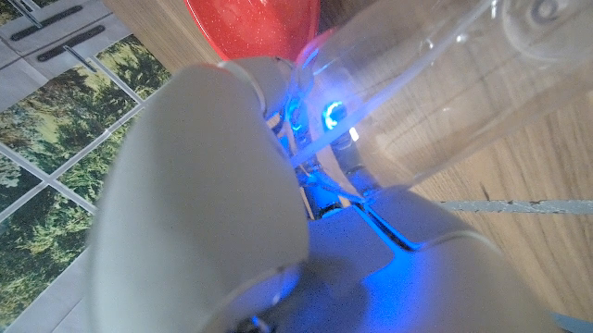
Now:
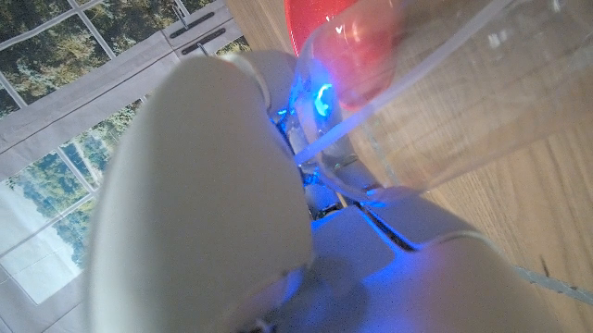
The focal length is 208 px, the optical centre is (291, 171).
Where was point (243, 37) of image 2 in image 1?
[133, 36]
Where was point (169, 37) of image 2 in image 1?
[9, 39]
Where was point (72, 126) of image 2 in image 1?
out of view
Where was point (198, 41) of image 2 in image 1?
[63, 42]
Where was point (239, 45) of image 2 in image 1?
[129, 46]
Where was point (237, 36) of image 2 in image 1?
[124, 35]
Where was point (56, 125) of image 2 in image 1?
out of view
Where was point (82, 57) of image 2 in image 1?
out of view
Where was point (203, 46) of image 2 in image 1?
[73, 49]
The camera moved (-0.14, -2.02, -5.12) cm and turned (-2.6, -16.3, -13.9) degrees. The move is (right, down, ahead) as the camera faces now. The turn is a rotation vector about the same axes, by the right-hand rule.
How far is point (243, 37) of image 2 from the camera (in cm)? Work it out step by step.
In image 1: (133, 36)
Lens distortion: small, but non-square pixels can throw off triangulation
Estimated depth ~ 55.4 cm
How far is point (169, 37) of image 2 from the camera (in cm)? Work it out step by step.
In image 1: (9, 39)
Lens distortion: small, but non-square pixels can throw off triangulation
Estimated depth ~ 51.1 cm
